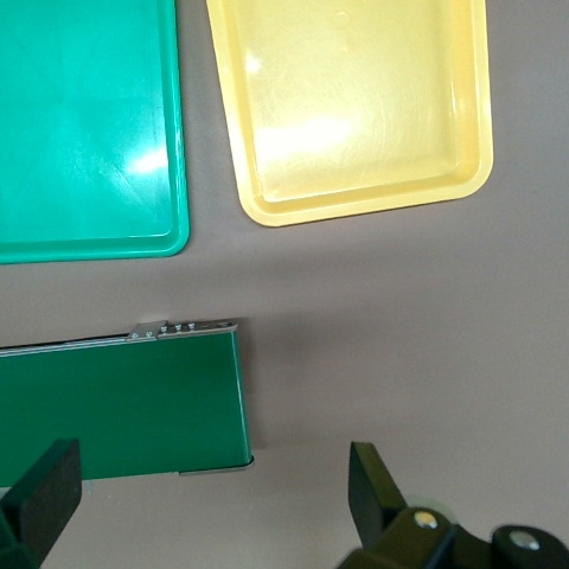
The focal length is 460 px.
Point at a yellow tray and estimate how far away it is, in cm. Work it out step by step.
Location: (358, 109)
Edges: (225, 113), (488, 99)
Size in the image = √((488 − 225)² + (113 − 99)²) = 263 px
Actual size ≈ 26.8 cm
Distance from the camera = focal length × actual size / size in the image = 460 × 26.8 / 263 = 46.9 cm
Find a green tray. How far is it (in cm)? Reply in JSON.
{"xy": [58, 91], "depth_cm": 48.9}
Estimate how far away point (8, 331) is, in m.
0.54
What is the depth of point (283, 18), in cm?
47.1
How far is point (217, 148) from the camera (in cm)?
49.8
